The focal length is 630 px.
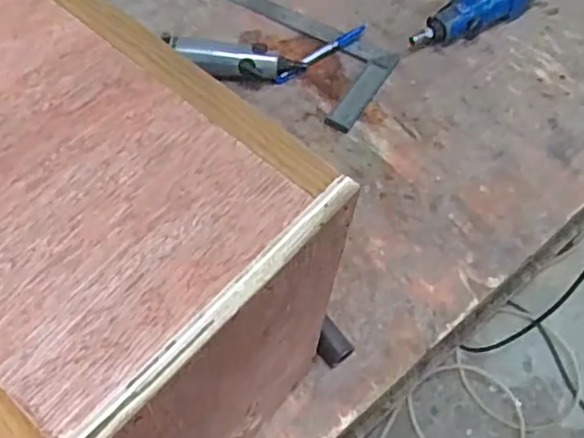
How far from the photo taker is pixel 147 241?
0.291 metres

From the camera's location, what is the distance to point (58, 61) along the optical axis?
1.129ft

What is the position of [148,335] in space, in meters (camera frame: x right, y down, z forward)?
(-0.062, 0.050, 0.270)

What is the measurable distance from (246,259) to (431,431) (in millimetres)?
1126

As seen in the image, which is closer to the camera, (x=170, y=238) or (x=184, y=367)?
(x=184, y=367)

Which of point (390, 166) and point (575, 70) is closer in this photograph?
point (390, 166)

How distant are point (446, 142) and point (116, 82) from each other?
469 millimetres

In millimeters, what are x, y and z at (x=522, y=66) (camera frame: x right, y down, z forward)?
(282, -187, 783)

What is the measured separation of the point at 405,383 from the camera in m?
1.044

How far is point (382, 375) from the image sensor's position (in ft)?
1.934

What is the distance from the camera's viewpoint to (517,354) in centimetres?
136.2

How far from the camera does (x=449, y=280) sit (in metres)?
0.640

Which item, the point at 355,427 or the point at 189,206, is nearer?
the point at 189,206

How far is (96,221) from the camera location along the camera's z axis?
0.968ft

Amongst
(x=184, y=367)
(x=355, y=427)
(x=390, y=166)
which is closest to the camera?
(x=184, y=367)

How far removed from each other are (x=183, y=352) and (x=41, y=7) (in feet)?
0.744

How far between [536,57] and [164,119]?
60.9 centimetres

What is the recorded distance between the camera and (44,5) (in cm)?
36.4

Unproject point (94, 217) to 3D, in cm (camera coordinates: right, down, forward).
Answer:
(-9.3, -0.1, 29.6)

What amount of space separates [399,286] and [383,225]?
0.070 m

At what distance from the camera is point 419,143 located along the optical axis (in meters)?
0.717

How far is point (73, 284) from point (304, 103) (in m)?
0.494

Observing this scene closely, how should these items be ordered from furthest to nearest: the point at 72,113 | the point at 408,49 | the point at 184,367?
the point at 408,49 > the point at 72,113 > the point at 184,367
